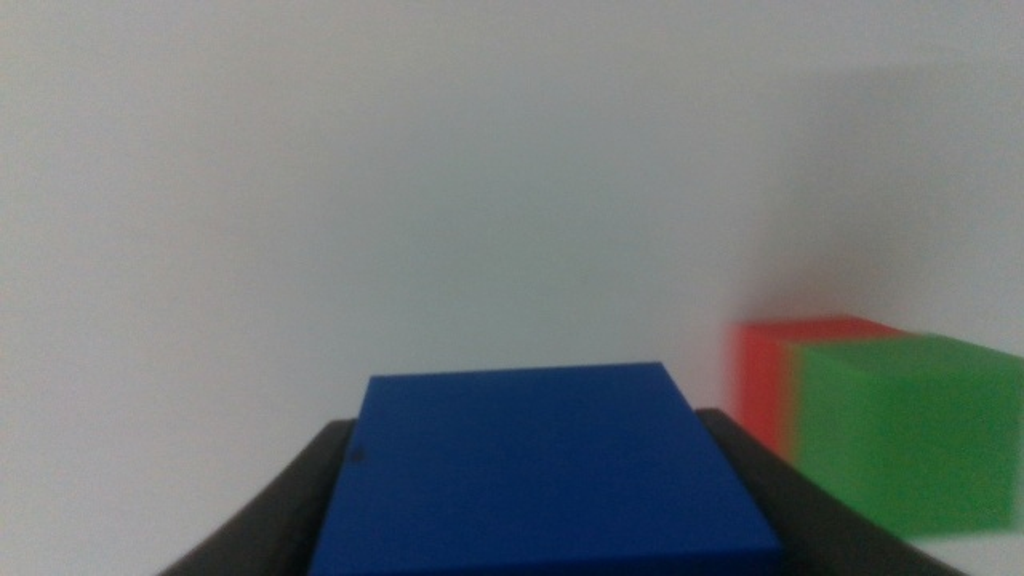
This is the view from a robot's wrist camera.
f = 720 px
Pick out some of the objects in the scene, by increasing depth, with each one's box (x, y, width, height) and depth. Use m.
1. green cube: [795, 336, 229, 202], 0.205 m
2. red cube: [733, 315, 169, 144], 0.266 m

